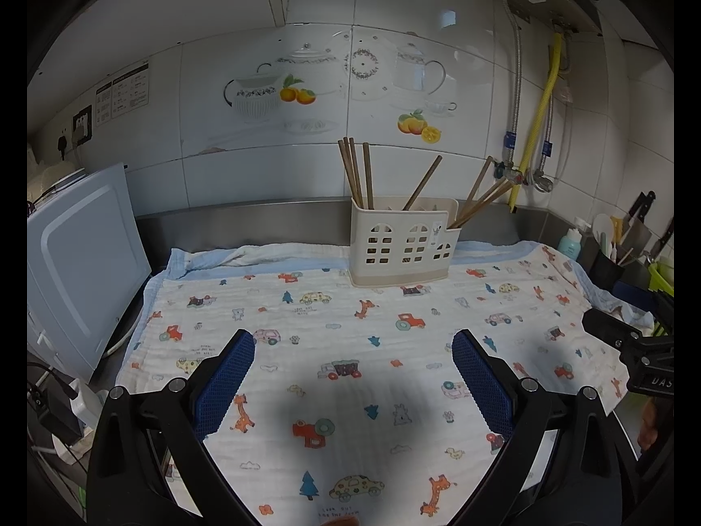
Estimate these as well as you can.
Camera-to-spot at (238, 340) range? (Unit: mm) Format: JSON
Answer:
{"result_mm": 94}
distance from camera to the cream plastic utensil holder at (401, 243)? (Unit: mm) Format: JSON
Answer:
{"result_mm": 392}
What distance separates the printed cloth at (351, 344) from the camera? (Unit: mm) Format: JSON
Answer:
{"result_mm": 322}
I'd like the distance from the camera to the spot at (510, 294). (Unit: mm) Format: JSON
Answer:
{"result_mm": 423}
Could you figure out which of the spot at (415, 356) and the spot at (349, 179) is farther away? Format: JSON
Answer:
{"result": "spot at (349, 179)"}
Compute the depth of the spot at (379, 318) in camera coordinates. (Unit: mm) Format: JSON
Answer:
{"result_mm": 368}
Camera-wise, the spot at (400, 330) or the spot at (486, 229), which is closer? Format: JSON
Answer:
{"result": "spot at (400, 330)"}
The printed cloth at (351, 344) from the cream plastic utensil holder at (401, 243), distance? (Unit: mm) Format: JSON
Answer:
{"result_mm": 176}
